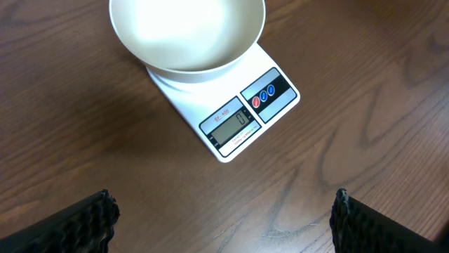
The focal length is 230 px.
finger-to-small white scale at (231, 106) gap: 8.7 inches
